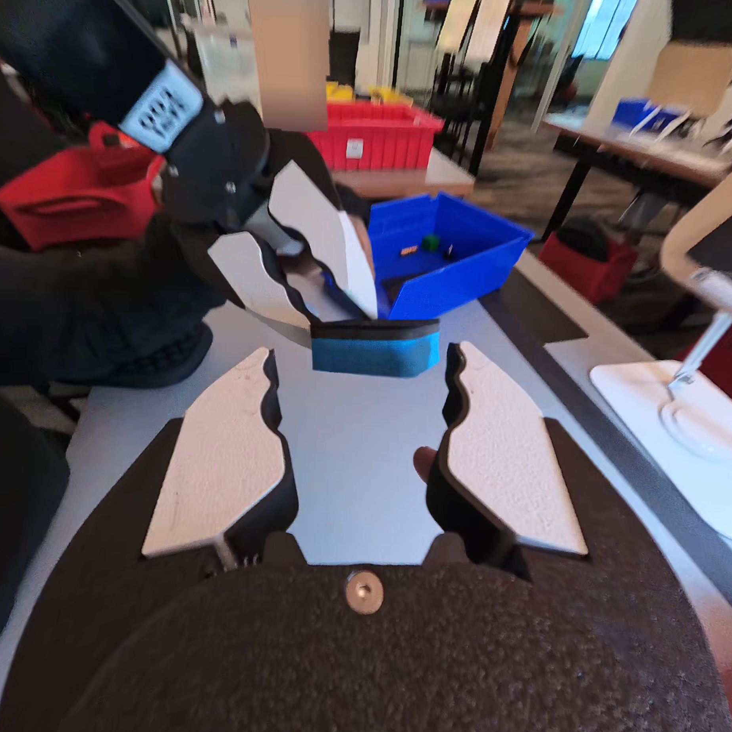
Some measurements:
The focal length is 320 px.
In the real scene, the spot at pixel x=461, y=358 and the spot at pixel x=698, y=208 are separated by 43.3 centimetres, point to point.
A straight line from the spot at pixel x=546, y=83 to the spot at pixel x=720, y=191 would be 619.1 centimetres long.
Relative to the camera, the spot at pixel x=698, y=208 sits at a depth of 34.7 centimetres.
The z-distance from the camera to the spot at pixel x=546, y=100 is 456.5 centimetres.
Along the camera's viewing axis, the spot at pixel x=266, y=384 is 10.1 centimetres out.
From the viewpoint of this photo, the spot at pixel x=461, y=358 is 11.4 centimetres away.
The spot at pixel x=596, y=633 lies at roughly 4.8 centimetres from the camera.
